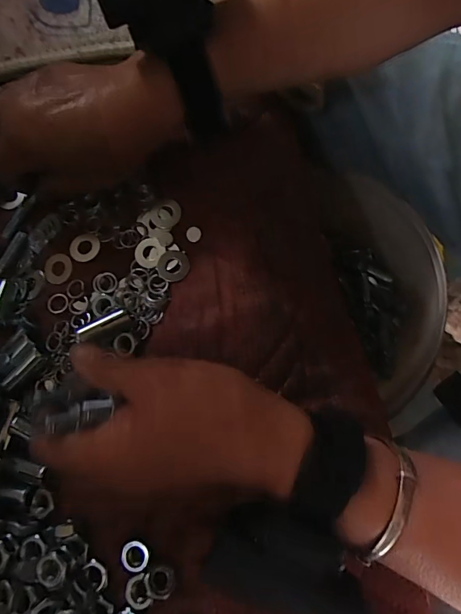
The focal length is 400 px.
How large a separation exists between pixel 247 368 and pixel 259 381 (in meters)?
0.011

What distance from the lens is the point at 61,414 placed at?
0.604 feet

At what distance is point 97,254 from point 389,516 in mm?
228

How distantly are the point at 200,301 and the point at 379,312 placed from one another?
0.933 ft

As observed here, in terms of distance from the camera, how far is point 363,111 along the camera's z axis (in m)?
0.341

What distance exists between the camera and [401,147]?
0.340 metres

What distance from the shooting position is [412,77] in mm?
319

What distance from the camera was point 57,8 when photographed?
0.305 metres

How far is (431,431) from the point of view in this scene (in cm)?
35.0

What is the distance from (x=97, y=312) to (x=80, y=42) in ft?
0.640

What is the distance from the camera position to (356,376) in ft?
0.983

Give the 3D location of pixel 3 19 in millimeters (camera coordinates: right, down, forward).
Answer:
(-176, -223, 312)

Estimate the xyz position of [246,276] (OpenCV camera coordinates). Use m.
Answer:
(0.010, -0.020, 0.259)

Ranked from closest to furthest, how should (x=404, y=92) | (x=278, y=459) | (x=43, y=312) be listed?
1. (x=278, y=459)
2. (x=43, y=312)
3. (x=404, y=92)

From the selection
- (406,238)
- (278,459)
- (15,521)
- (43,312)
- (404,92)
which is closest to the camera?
(278,459)

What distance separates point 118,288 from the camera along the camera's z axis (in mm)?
266

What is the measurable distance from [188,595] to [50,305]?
0.633ft

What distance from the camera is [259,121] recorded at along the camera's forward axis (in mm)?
299

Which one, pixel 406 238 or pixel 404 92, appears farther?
pixel 406 238

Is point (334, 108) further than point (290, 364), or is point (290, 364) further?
point (334, 108)

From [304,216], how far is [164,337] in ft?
0.468

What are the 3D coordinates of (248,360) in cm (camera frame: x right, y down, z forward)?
(1.1, 3.2, 24.6)

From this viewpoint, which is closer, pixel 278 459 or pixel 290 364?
pixel 278 459
